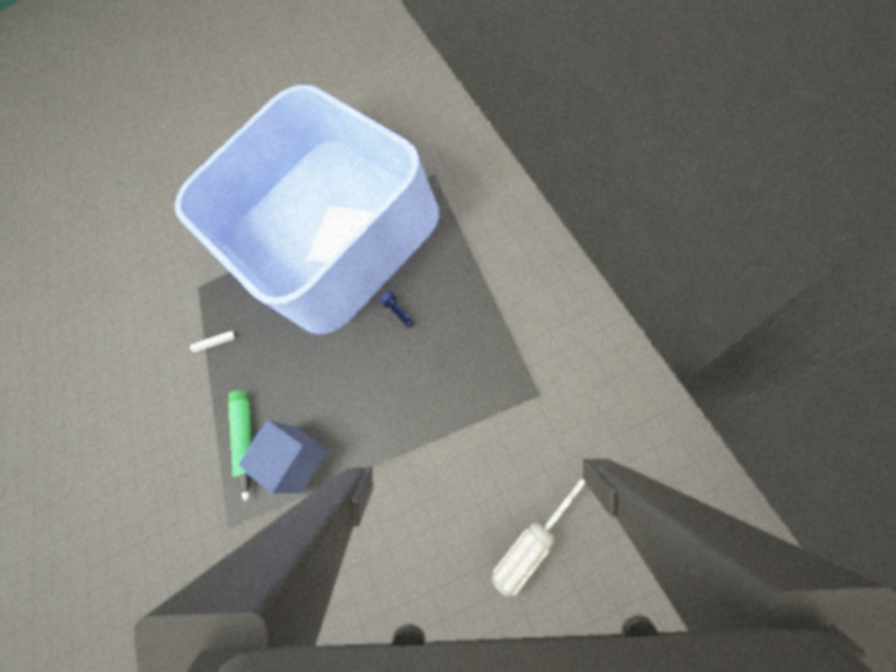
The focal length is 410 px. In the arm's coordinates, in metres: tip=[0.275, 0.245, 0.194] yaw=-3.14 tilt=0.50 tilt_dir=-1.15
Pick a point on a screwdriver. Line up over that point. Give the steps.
Screwdriver: at (527, 553)
Going straight down, the gripper lands at: (519, 481)
Offset right in the image: about 0.003 m
Offset up in the image: about -0.054 m
Image right, in the arm's axes = (cos(yaw), sin(yaw)) = (cos(-3.14), sin(-3.14)) = (-1.000, -0.002)
Image up, in the arm's axes = (-sin(yaw), cos(yaw)) = (0.002, -1.000)
Move = offset right * image right + offset up * image up = 0.003 * (-1.000, -0.002) + (-0.054) * (0.002, -1.000) = (-0.003, 0.054) m
New position = tip + move = (0.275, 0.245) + (-0.003, 0.054) = (0.272, 0.299) m
Distance to move = sqrt((-0.003)^2 + 0.054^2) = 0.054 m
Lined up to begin with (within 0.02 m)? 0.054 >= 0.02, so no
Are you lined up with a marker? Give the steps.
Marker: at (240, 436)
Going straight down, the gripper lands at: (519, 481)
Offset right in the image: about -0.275 m
Offset up in the image: about 0.052 m
Image right, in the arm's axes = (cos(yaw), sin(yaw)) = (cos(-3.14), sin(-3.14)) = (-1.000, -0.002)
Image up, in the arm's axes = (-sin(yaw), cos(yaw)) = (0.002, -1.000)
Move = offset right * image right + offset up * image up = -0.275 * (-1.000, -0.002) + 0.052 * (0.002, -1.000) = (0.275, -0.051) m
New position = tip + move = (0.275, 0.245) + (0.275, -0.051) = (0.550, 0.194) m
Distance to move = sqrt(0.275^2 + (-0.051)^2) = 0.280 m
Lined up (within 0.02 m)? 0.280 >= 0.02, so no
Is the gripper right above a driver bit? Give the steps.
Driver bit: at (214, 342)
Going straight down, the gripper lands at: (519, 481)
Offset right in the image: about -0.336 m
Offset up in the image: about 0.165 m
Image right, in the arm's axes = (cos(yaw), sin(yaw)) = (cos(-3.14), sin(-3.14)) = (-1.000, -0.002)
Image up, in the arm's axes = (-sin(yaw), cos(yaw)) = (0.002, -1.000)
Move = offset right * image right + offset up * image up = -0.336 * (-1.000, -0.002) + 0.165 * (0.002, -1.000) = (0.336, -0.164) m
New position = tip + move = (0.275, 0.245) + (0.336, -0.164) = (0.611, 0.081) m
Distance to move = sqrt(0.336^2 + (-0.164)^2) = 0.374 m
Lined up (within 0.02 m)? 0.374 >= 0.02, so no
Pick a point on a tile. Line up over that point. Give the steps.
Tile: at (336, 231)
Going straight down, the gripper lands at: (519, 481)
Offset right in the image: about -0.190 m
Offset up in the image: about 0.290 m
Image right, in the arm's axes = (cos(yaw), sin(yaw)) = (cos(-3.14), sin(-3.14)) = (-1.000, -0.002)
Image up, in the arm's axes = (-sin(yaw), cos(yaw)) = (0.002, -1.000)
Move = offset right * image right + offset up * image up = -0.190 * (-1.000, -0.002) + 0.290 * (0.002, -1.000) = (0.191, -0.290) m
New position = tip + move = (0.275, 0.245) + (0.191, -0.290) = (0.466, -0.045) m
Distance to move = sqrt(0.191^2 + (-0.290)^2) = 0.347 m
Lined up to begin with (within 0.02 m)? 0.347 >= 0.02, so no
